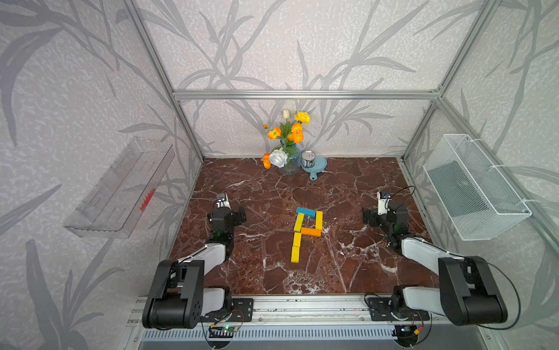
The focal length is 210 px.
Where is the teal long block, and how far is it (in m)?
(308, 212), 0.993 m
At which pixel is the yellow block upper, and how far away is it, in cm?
(298, 222), 95.9 cm
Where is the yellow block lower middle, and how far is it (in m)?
(297, 235), 0.921 m
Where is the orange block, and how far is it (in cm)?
(305, 231), 93.8 cm
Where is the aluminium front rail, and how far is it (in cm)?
(284, 311), 76.2 cm
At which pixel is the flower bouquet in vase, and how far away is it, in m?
(286, 156), 0.849 m
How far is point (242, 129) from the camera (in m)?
1.137
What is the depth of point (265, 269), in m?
0.842
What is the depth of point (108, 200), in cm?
66.0
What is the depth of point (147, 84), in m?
0.832
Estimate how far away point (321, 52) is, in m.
0.852
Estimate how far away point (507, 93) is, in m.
0.683
